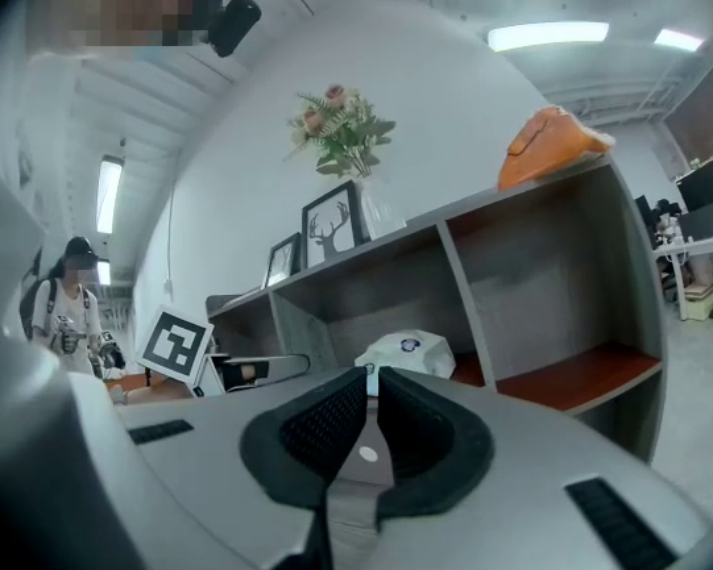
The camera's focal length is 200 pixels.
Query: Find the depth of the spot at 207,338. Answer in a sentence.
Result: From the viewpoint of this photo, the spot at 207,338 is 7.1 inches away.
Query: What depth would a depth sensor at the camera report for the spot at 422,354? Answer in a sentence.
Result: In camera coordinates, the spot at 422,354 has a depth of 9.2 inches.
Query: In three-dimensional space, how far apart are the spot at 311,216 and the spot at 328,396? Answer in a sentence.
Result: The actual distance between the spot at 311,216 and the spot at 328,396 is close to 18.0 inches.
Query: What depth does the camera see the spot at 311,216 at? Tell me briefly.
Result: The spot at 311,216 sits 18.5 inches from the camera.
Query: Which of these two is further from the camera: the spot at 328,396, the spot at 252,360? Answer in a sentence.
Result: Of the spot at 328,396 and the spot at 252,360, the one farther from the camera is the spot at 252,360.
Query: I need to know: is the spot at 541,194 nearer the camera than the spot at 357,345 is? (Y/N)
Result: Y.
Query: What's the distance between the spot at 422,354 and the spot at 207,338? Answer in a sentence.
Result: Between the spot at 422,354 and the spot at 207,338, the distance is 9.5 inches.
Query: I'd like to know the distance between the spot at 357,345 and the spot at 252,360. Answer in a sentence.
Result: The estimated distance from the spot at 252,360 to the spot at 357,345 is 9.9 inches.
